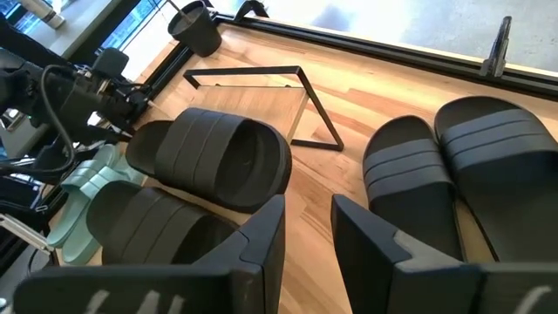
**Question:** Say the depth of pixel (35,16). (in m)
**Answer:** Relative to the camera, pixel (35,16) sits at a depth of 1.051 m.

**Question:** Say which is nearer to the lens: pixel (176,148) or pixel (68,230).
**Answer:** Checking pixel (176,148) against pixel (68,230), the one with less depth is pixel (176,148).

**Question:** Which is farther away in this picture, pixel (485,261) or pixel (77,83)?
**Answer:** Of pixel (485,261) and pixel (77,83), the one with the larger depth is pixel (77,83).

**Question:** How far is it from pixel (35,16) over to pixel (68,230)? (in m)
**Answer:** The estimated distance from pixel (68,230) to pixel (35,16) is 0.953 m.

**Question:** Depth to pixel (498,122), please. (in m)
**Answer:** Pixel (498,122) sits 0.302 m from the camera.

